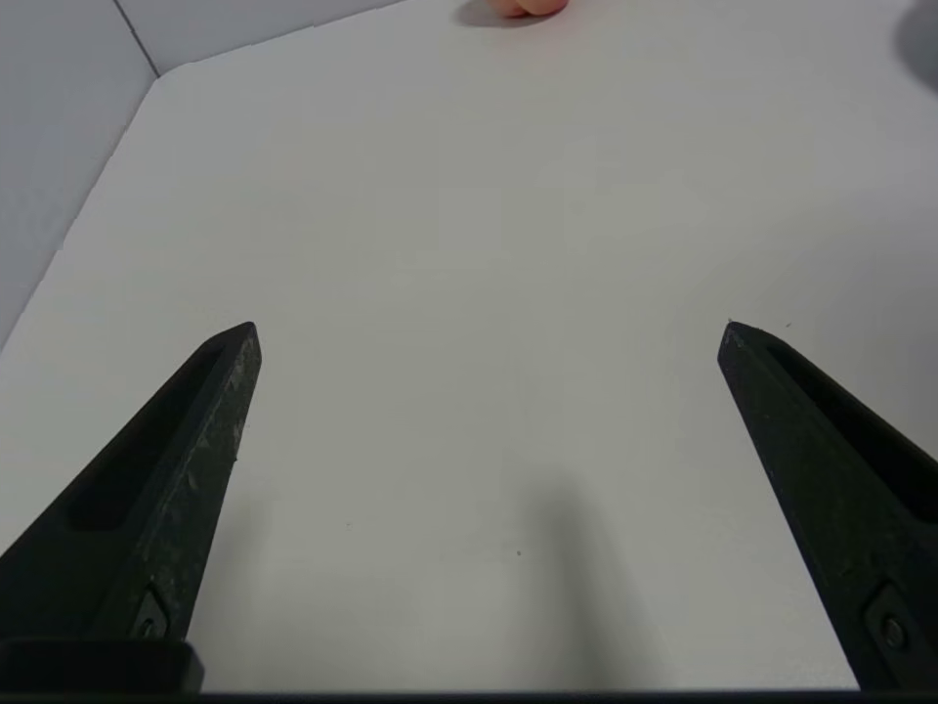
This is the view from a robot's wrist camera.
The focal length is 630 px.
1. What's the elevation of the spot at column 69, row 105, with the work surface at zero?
4.5 centimeters
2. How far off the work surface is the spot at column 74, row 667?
13.1 centimeters
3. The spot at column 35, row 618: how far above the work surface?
12.9 centimeters
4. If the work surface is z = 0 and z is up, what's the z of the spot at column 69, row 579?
12.7 centimeters
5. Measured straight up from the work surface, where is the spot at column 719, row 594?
0.0 centimeters
